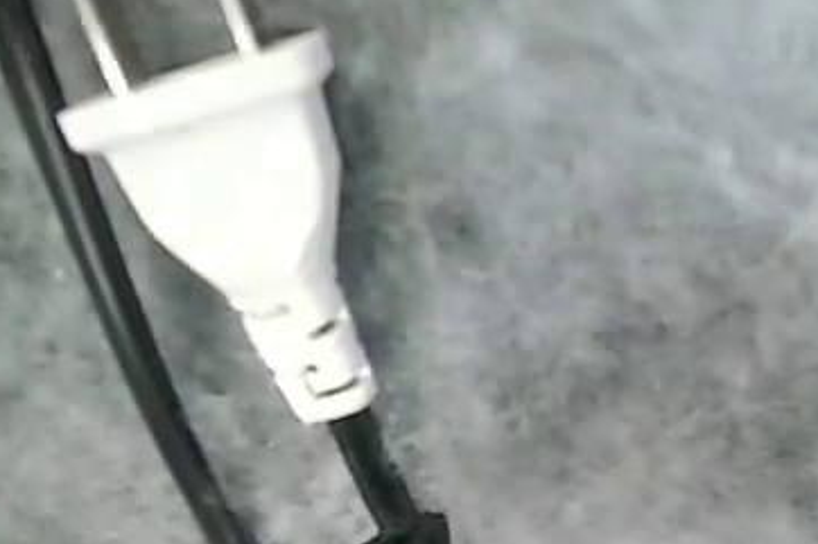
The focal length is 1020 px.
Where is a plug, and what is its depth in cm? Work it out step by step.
Pixel: (222, 150)
Edges: (140, 216), (331, 57)
Span in the image = √((331 - 140)² + (216 - 57)²) = 249 px
Physical span ≈ 2.3 cm
Distance from the camera = focal length × physical span / span in the image = 1020 × 2.3 / 249 = 9.4 cm
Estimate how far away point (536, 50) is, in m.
0.097
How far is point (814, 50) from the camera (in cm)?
9.6
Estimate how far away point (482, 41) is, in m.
0.097
